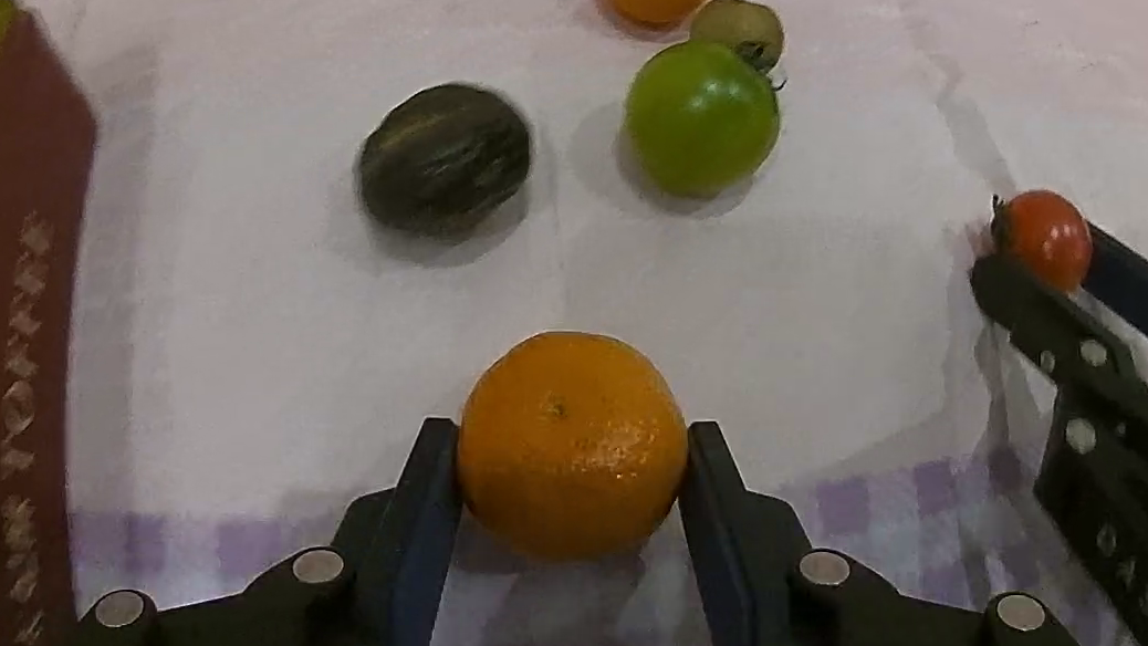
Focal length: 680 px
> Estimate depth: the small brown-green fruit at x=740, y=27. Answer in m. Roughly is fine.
0.16 m.
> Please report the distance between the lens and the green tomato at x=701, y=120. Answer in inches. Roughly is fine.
6 in.
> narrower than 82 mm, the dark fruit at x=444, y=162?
Yes.
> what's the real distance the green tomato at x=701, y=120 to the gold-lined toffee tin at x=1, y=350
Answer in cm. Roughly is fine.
16 cm.
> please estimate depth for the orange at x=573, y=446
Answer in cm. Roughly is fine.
10 cm.
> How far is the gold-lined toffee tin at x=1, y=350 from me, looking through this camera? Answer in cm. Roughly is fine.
10 cm.
